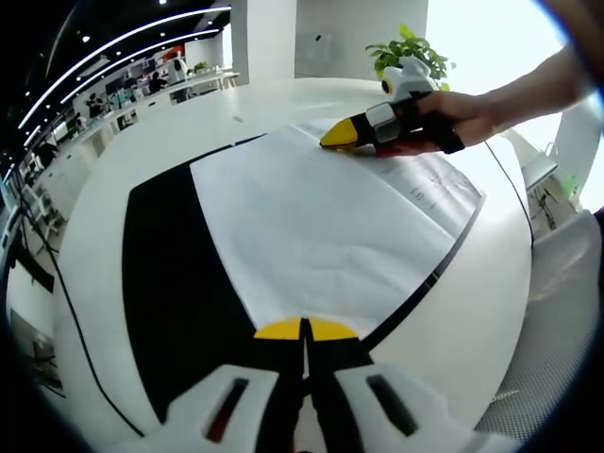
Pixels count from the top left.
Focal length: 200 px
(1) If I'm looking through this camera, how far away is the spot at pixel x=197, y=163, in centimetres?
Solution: 25.0 cm.
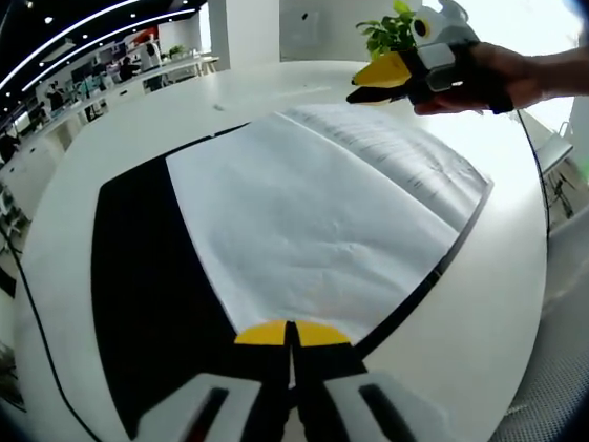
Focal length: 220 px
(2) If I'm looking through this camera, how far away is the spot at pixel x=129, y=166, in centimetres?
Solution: 25.1 cm.
